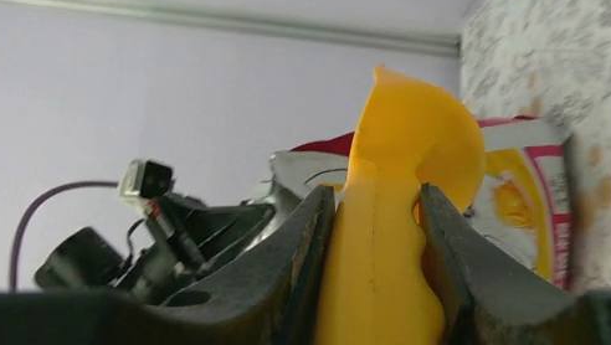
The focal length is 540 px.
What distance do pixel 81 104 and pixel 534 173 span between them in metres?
0.770

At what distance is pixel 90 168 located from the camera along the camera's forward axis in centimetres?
93.3

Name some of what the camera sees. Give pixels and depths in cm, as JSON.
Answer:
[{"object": "handle", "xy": [383, 313], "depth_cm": 9.0}]

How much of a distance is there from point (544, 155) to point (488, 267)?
423 millimetres

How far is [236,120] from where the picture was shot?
0.958 meters

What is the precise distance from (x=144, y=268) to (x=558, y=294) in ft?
1.716

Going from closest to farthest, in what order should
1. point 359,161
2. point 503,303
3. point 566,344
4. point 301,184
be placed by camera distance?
point 566,344
point 503,303
point 359,161
point 301,184

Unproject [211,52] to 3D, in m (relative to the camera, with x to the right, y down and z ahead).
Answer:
(-0.165, -0.215, 0.978)

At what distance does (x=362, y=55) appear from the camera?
990mm

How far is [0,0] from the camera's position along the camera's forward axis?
3.196ft

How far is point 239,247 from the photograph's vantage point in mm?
525

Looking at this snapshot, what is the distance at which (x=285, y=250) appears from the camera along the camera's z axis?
99 millimetres

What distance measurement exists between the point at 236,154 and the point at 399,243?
84.7 centimetres

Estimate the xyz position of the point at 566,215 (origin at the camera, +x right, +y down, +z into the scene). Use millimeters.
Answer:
(234, 39, 458)

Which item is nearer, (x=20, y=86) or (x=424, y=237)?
(x=424, y=237)

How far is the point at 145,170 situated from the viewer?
23.32 inches

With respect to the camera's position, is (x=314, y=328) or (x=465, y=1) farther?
(x=465, y=1)

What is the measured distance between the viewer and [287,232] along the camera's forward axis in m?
0.109
